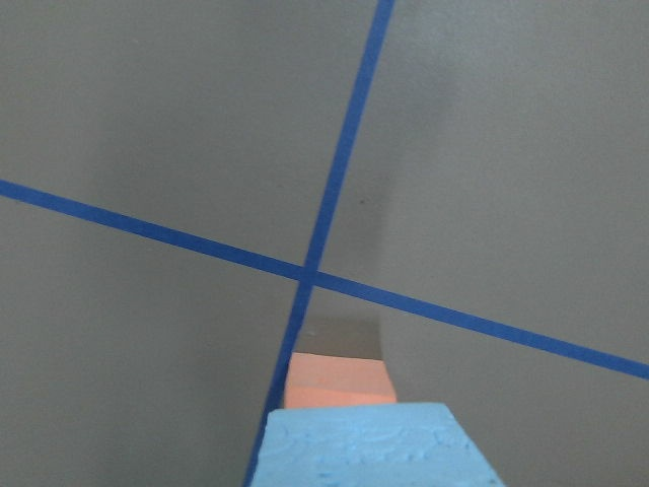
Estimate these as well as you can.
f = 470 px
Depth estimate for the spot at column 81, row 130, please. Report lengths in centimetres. approx. 26.9 cm
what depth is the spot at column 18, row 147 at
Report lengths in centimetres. approx. 27.0 cm
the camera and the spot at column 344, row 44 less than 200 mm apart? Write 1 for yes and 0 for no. 0
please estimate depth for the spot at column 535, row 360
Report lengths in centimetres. approx. 28.4 cm
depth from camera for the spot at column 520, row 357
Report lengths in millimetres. approx. 284 mm
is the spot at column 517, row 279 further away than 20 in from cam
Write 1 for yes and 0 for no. 0
